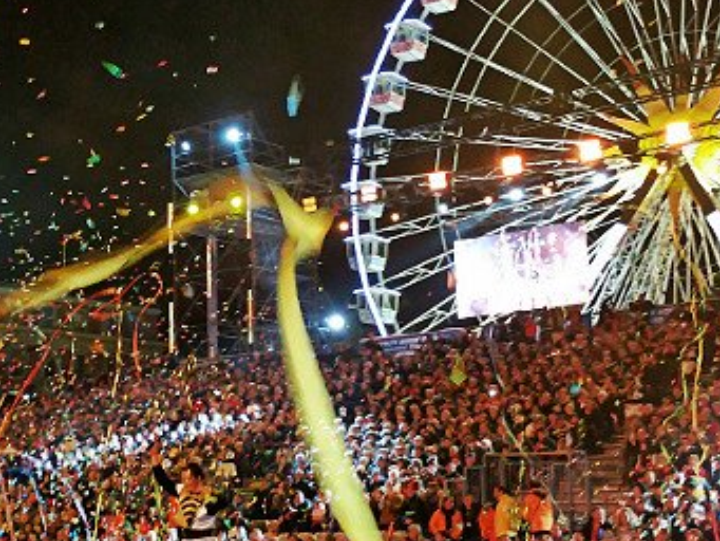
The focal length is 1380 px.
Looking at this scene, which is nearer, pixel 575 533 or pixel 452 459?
pixel 575 533

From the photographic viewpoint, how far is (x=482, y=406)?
50.8ft

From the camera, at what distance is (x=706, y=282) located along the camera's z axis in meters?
18.2

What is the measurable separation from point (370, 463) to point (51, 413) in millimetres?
6353

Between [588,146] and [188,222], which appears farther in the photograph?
[188,222]

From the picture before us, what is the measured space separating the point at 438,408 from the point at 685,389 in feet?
9.01

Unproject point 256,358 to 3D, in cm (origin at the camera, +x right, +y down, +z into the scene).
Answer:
(-149, 126, 1969)

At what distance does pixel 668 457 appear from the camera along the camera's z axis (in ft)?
44.1

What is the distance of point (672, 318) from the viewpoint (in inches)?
625

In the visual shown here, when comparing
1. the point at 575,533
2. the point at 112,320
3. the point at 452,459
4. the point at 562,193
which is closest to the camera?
the point at 575,533

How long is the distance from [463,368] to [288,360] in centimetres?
288

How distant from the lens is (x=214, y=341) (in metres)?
20.6

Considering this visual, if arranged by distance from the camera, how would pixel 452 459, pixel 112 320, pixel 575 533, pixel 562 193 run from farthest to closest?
pixel 112 320 → pixel 562 193 → pixel 452 459 → pixel 575 533

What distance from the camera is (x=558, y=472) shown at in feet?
48.4

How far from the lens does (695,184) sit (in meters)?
17.0

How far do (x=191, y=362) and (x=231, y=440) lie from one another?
11.9ft

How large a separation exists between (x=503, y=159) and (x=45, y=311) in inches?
538

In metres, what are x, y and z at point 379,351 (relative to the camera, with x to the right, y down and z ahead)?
(0.24, 1.07, 18.25)

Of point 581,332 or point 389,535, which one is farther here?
point 581,332

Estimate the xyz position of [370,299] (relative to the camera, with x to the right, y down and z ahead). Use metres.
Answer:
(0.14, 0.41, 19.99)

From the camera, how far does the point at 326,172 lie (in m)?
17.6

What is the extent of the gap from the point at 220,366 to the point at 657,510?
8.86m

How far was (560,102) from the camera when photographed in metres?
16.6
